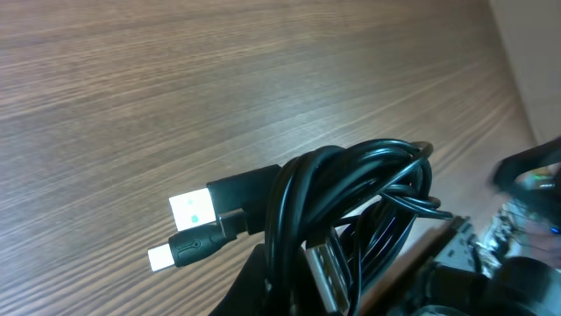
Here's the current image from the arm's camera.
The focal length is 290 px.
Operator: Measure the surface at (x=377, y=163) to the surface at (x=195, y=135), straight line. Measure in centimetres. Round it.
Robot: 22 centimeters.
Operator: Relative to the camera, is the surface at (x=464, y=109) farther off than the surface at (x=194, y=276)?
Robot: Yes.
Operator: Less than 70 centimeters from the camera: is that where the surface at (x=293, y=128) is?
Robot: Yes.
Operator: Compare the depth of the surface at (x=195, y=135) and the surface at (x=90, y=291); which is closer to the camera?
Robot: The surface at (x=90, y=291).
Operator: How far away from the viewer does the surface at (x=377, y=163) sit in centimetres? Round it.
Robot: 11 centimeters.
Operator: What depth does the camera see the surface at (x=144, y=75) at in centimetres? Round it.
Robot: 27 centimeters.
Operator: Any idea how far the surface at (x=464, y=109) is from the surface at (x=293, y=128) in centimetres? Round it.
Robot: 39 centimeters.
